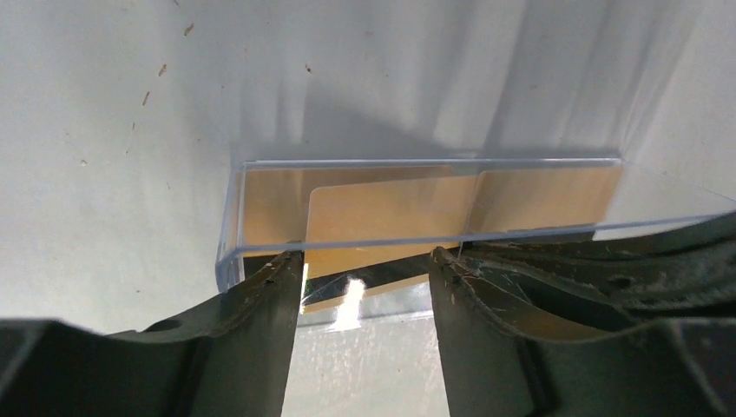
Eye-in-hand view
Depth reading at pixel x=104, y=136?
Close to 0.123 metres.
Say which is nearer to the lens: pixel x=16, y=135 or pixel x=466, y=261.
Pixel x=16, y=135 is nearer.
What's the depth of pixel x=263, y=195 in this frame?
Roughly 0.147 metres.
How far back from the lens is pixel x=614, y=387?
The camera is 0.044 metres from pixel x=614, y=387.
